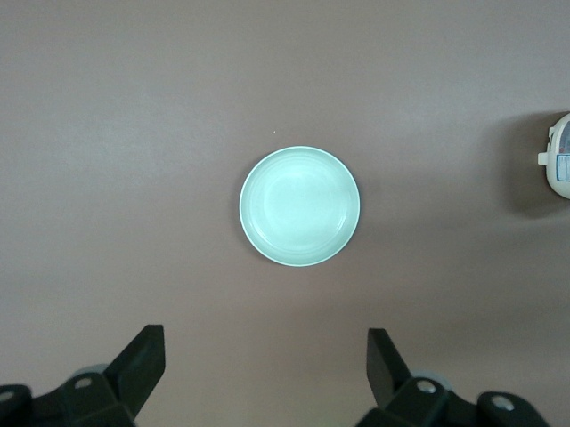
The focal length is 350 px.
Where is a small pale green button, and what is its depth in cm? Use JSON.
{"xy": [299, 200], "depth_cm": 54.1}
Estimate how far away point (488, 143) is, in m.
0.527
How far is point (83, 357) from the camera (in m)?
0.587
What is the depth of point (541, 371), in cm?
58.3
